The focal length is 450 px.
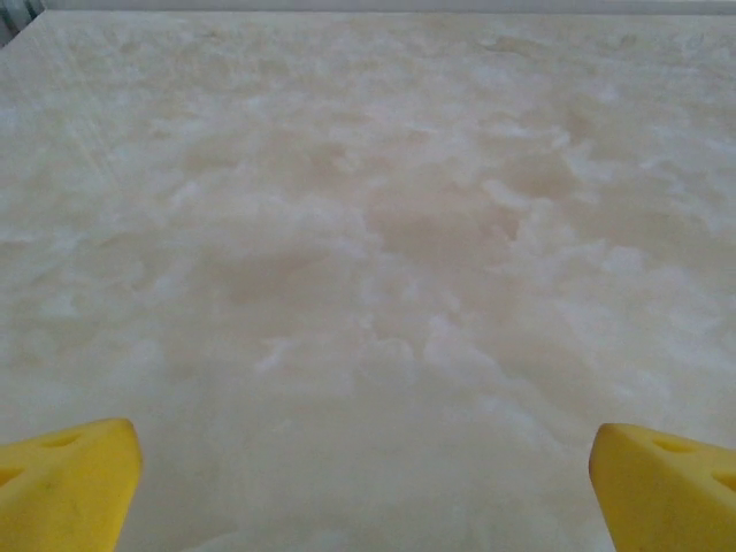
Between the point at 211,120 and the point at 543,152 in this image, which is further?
the point at 211,120

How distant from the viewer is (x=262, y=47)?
12.80 inches

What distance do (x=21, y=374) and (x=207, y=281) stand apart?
0.07 meters

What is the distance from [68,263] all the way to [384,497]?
0.549ft

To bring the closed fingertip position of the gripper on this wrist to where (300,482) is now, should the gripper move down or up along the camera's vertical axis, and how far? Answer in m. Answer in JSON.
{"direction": "down", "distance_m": 0.029}

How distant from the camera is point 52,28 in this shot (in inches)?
13.74

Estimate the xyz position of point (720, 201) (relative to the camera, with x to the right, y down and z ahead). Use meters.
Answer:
(0.178, -0.039, 0.221)

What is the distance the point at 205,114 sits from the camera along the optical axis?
10.70 inches

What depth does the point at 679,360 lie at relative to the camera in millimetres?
167

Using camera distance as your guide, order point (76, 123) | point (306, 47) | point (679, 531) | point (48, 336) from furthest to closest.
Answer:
point (306, 47) > point (76, 123) > point (48, 336) > point (679, 531)

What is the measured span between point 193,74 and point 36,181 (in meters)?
0.12

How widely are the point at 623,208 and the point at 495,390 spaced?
0.12 meters

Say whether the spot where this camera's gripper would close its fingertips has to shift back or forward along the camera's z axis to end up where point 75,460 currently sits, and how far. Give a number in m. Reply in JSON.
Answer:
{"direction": "back", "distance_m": 0.018}

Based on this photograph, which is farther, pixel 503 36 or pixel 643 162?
pixel 503 36

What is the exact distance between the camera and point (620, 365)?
0.545ft

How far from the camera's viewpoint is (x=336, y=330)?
0.581 ft

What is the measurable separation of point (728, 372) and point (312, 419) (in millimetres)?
152

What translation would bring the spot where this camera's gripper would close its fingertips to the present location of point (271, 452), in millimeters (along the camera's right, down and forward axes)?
(-30, 22, 54)

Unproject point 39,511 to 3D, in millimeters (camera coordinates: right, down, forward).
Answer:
(-49, 35, 68)

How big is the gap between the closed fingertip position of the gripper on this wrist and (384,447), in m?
0.06

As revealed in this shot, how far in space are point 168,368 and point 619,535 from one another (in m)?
0.15

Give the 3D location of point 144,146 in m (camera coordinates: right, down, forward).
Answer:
(-0.122, -0.075, 0.253)

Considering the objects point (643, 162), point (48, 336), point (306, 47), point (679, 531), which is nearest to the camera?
point (679, 531)

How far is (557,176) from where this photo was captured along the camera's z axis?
0.23 metres

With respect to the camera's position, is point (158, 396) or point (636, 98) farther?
point (636, 98)

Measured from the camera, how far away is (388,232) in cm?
21.0

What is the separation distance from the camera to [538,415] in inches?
6.09
